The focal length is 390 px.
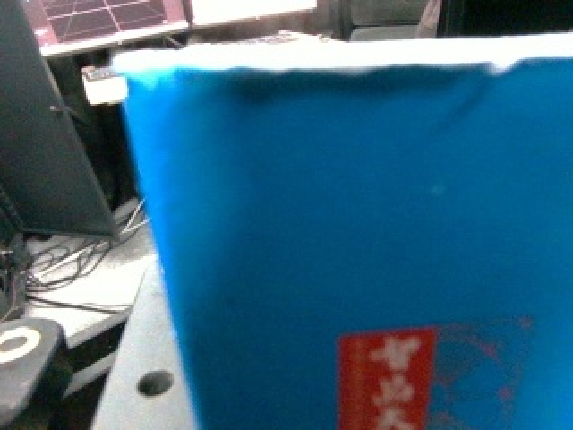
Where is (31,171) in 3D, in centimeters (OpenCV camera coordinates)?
(-102.9, -17.7, 157.2)

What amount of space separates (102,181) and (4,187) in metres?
0.387

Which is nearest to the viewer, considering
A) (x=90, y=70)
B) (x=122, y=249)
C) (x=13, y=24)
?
(x=13, y=24)

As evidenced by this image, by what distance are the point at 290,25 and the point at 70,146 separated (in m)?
1.202

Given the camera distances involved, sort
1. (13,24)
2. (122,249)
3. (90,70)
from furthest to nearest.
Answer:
(122,249) → (90,70) → (13,24)

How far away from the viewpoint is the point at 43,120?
4.571 feet

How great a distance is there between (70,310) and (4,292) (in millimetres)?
232

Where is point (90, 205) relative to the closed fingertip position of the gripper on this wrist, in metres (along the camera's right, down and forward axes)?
(-0.819, -0.047, 1.493)

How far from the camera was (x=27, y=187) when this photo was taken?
1634 mm

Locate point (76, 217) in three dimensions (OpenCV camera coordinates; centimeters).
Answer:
(-90.6, 1.1, 168.1)

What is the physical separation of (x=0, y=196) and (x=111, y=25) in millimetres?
885

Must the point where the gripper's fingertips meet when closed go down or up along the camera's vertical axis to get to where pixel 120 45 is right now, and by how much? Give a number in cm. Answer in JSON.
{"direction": "up", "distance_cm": 69.8}

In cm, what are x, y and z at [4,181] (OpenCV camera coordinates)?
(-120.0, -14.1, 165.9)

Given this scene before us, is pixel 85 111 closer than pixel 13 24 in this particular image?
No

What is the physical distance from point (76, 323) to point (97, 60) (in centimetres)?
105.1

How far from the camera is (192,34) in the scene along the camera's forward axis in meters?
1.727

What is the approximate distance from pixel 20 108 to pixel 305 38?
117.7 cm

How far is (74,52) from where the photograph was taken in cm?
150.1

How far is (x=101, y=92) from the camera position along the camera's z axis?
131.9cm

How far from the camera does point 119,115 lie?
5.921ft

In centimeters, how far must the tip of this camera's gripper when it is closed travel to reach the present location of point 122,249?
186.4

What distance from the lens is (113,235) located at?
5.590 ft

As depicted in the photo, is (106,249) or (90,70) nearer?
(90,70)

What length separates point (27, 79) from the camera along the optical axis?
1314mm

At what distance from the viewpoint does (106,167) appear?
1844 mm

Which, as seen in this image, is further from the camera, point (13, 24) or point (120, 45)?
point (120, 45)
